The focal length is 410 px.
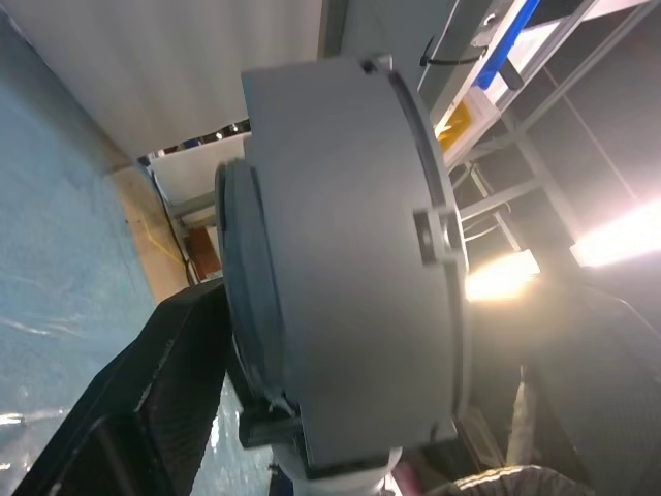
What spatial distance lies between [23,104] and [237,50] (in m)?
0.421

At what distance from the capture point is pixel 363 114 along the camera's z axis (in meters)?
0.077

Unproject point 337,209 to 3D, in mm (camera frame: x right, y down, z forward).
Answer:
(1, -8, 70)

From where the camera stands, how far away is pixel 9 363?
227mm

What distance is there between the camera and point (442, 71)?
400 millimetres

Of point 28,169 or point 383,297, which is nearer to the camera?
point 383,297

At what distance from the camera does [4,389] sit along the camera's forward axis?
0.215 meters

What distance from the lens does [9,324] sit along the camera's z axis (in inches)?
9.58

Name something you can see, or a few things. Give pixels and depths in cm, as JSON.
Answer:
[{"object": "drum", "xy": [342, 269], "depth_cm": 6.7}]

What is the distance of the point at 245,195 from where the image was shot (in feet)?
0.247

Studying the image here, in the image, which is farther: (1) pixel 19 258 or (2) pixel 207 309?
(1) pixel 19 258

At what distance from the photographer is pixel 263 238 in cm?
7.1

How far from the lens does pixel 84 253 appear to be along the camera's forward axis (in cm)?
40.2

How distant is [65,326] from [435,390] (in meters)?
0.320

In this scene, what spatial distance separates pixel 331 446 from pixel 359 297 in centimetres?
2.9

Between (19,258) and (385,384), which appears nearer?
(385,384)

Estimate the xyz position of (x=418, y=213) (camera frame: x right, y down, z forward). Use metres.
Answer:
(0.015, -0.007, 0.070)
